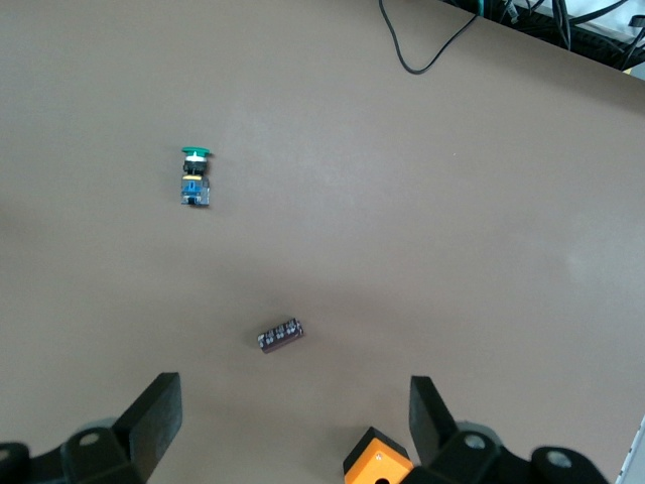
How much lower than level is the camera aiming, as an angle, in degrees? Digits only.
85

